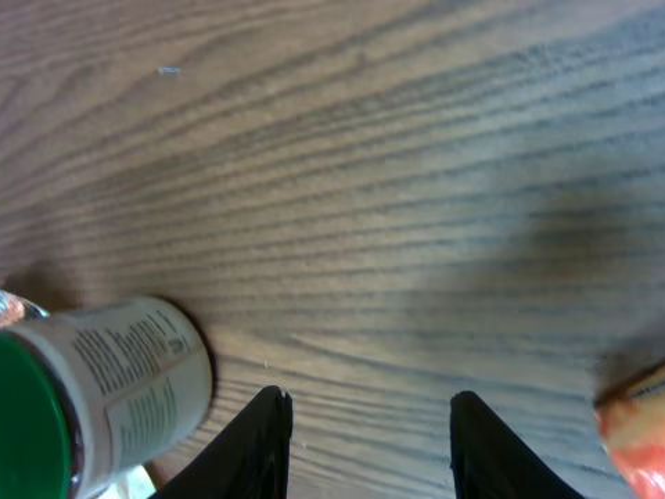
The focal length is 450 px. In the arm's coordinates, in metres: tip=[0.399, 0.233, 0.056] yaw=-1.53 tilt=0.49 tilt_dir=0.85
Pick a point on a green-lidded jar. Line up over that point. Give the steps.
Green-lidded jar: at (4, 427)
Where the gripper would land: (448, 333)
Offset right in the image ≈ -0.105 m
Offset up in the image ≈ -0.018 m
Image right, in the arm's axes = (cos(yaw), sin(yaw)) = (cos(-1.53), sin(-1.53)) = (0.041, -0.999)
Image up, in the arm's axes = (-sin(yaw), cos(yaw)) = (0.999, 0.041)
Move = offset right × image right + offset up × image up = -0.105 × (0.041, -0.999) + (-0.018) × (0.999, 0.041) = (-0.022, 0.104) m
Goal = tip + move = (0.399, 0.233) + (-0.022, 0.104) = (0.377, 0.337) m
Length of the move = √((-0.022)² + 0.104²) = 0.106 m
Lined up before moving (within 0.02 m)? 0.106 ≥ 0.02, so no
